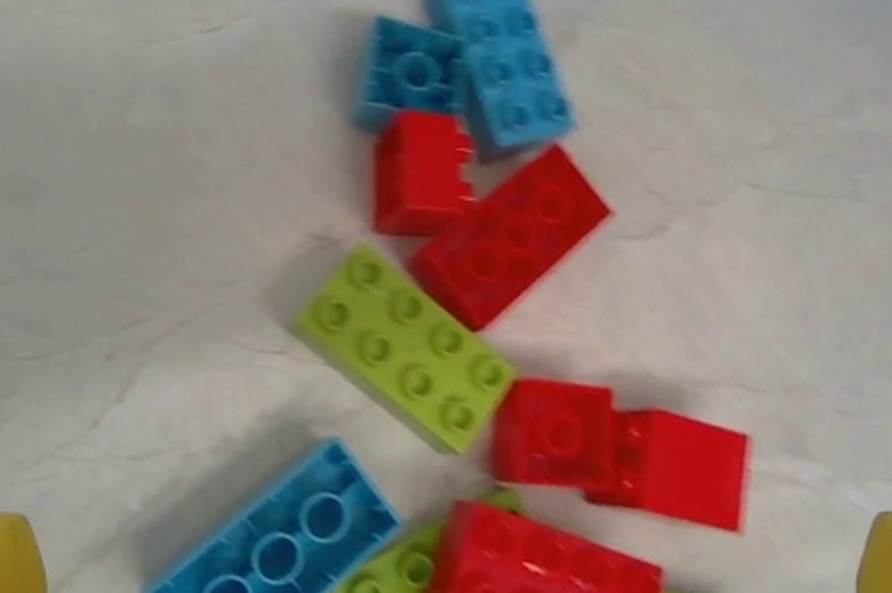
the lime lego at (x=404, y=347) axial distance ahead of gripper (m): 0.138
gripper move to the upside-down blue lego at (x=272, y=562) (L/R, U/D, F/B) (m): 0.046 to the left / 0.099 down / 0.092 forward
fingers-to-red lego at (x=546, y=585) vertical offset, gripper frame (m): 0.112 down
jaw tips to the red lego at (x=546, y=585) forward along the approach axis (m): 0.095
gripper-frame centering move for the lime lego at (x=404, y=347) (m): 0.012 to the left / 0.061 down
